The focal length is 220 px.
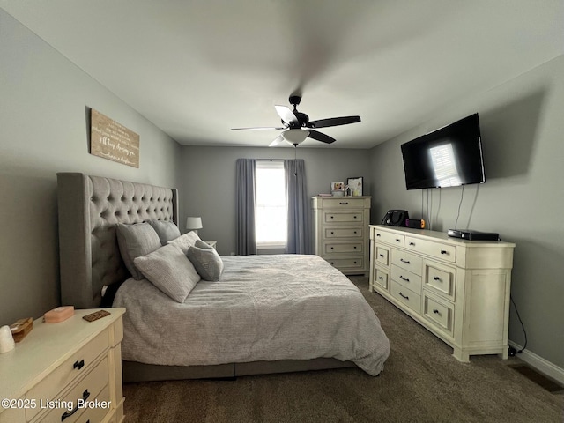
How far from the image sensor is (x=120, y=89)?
2109mm

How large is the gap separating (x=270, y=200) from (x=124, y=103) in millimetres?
2705

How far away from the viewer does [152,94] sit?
7.28ft

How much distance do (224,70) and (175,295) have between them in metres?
1.81

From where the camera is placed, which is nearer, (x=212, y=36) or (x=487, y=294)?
(x=212, y=36)

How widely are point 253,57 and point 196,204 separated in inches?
123

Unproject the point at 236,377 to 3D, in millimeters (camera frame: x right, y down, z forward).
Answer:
(-347, 1271, 1715)

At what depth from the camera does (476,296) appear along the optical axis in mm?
1938

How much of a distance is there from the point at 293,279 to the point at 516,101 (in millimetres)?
2563

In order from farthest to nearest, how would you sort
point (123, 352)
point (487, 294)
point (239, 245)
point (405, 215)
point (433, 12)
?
1. point (239, 245)
2. point (405, 215)
3. point (487, 294)
4. point (123, 352)
5. point (433, 12)

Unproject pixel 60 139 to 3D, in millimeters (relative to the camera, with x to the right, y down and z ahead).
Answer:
(-1569, -508, 1587)

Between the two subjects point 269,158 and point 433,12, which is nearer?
point 433,12

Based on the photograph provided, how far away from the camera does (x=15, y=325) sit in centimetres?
109

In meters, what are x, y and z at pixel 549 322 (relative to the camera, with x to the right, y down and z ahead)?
(2.14, 0.89, 1.79)

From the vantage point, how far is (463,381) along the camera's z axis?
171 centimetres

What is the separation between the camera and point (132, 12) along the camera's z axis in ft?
4.12

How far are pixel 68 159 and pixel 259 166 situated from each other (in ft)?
9.86

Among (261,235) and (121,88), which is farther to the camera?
(261,235)

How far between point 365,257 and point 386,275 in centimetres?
103

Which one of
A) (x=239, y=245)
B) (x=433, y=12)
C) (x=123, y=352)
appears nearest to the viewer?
(x=433, y=12)

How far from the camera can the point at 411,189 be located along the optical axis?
3.12 m

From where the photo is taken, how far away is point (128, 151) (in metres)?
2.38

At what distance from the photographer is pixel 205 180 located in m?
4.26
